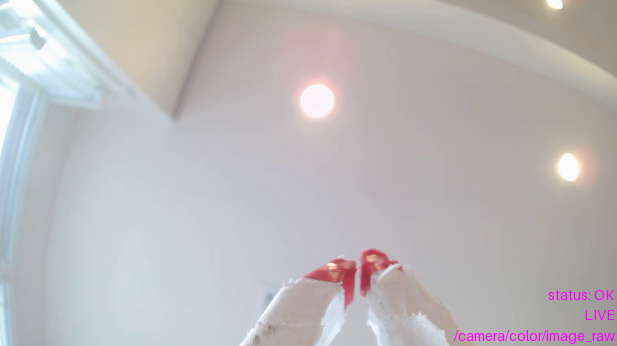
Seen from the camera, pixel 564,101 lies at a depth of 76.1 cm.
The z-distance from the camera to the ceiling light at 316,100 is 77.2 cm.
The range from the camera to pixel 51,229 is 77.9 cm.
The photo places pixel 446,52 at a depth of 77.9 cm.
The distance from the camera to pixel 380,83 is 77.2 cm.
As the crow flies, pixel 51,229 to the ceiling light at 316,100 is 74.9 cm.
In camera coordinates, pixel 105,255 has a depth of 75.7 cm.
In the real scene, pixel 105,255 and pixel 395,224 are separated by 63.7 cm, point to point.
